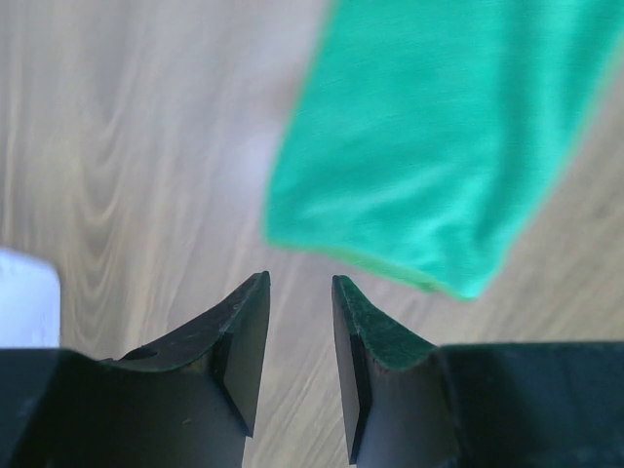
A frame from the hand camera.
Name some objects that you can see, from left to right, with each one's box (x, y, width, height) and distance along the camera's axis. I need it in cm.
- white plastic object: [0, 248, 60, 100], 24.5 cm
- green cloth: [266, 0, 358, 298], 20.0 cm

